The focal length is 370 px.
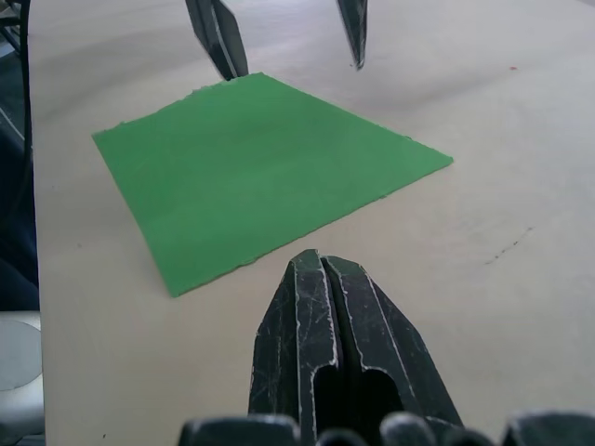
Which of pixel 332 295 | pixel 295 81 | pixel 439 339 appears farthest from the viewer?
pixel 295 81

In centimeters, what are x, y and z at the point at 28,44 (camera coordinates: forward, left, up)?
(28.4, 21.5, 14.0)

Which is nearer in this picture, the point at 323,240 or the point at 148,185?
the point at 323,240

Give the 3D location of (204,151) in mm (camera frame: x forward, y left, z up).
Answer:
(197, 51, 37)

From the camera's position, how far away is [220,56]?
16.4 cm

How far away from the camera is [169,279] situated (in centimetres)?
15.2

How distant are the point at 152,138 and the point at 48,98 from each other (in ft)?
0.32

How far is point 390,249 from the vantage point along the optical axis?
0.15 metres

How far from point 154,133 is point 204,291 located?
112 mm

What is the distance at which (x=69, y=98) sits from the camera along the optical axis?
0.24 meters

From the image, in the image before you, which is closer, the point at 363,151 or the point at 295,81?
the point at 363,151

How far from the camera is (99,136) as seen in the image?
0.21 metres

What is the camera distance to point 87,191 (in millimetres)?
186

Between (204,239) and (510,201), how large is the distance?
13.9 cm

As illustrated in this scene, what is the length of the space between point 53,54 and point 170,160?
170 millimetres

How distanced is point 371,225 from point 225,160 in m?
0.09

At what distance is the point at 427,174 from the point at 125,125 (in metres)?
0.17

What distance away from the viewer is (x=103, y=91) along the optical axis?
0.787 feet

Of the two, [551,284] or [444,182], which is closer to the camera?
[551,284]

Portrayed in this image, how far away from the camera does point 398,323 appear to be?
67mm

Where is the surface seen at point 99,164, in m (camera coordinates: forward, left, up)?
(0.198, 0.109, 0.031)

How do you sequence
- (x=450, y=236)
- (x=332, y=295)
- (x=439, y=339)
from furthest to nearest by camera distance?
(x=450, y=236) > (x=439, y=339) > (x=332, y=295)

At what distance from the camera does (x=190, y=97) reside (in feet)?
0.75
